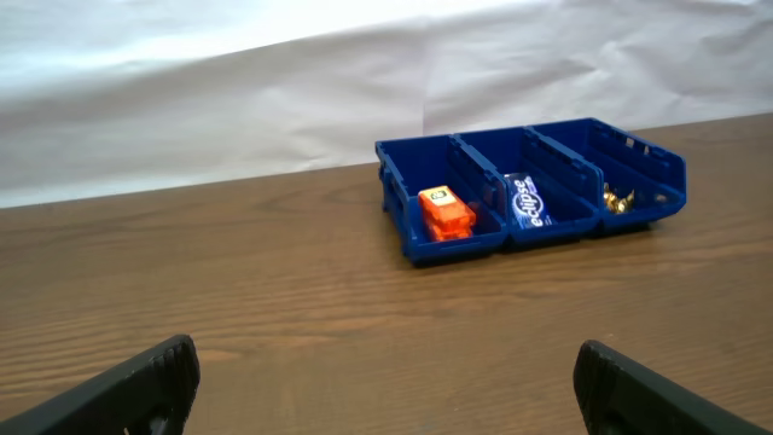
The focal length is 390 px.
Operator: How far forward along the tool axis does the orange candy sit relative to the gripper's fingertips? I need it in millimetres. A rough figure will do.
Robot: 288 mm
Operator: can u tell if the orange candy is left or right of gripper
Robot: right
